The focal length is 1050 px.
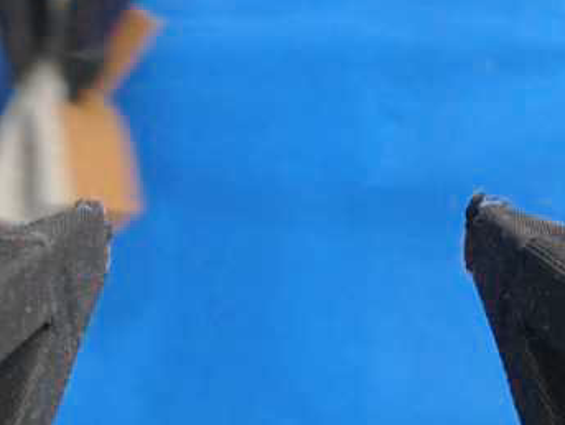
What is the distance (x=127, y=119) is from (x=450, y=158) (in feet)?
0.408

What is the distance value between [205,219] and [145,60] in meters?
0.076

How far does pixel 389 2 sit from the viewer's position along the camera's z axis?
1.384 feet

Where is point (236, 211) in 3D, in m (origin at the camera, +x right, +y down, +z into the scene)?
(-0.017, 0.000, 0.385)

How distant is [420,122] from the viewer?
1.301 ft

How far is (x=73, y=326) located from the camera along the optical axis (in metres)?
0.151

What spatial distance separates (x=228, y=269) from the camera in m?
0.375

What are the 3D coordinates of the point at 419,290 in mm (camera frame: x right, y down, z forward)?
(48, 27, 368)

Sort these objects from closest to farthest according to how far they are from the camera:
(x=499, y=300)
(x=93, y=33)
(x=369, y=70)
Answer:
(x=499, y=300)
(x=93, y=33)
(x=369, y=70)

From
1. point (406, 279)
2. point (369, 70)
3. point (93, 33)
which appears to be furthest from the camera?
point (369, 70)

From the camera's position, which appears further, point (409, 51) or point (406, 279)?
point (409, 51)

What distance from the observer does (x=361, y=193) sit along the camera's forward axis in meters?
0.385

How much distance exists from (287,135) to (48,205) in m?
0.106

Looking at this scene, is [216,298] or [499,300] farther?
[216,298]

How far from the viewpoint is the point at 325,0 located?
42.4 centimetres

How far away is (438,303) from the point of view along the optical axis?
0.365 metres

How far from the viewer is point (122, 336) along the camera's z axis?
1.202 feet

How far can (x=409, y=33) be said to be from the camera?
16.32 inches

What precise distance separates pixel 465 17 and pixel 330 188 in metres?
0.093

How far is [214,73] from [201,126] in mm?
24

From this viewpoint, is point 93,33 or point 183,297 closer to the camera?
point 93,33

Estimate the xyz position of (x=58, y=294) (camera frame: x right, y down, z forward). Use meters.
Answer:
(-0.031, 0.011, 0.143)

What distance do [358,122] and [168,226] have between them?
8.2 cm
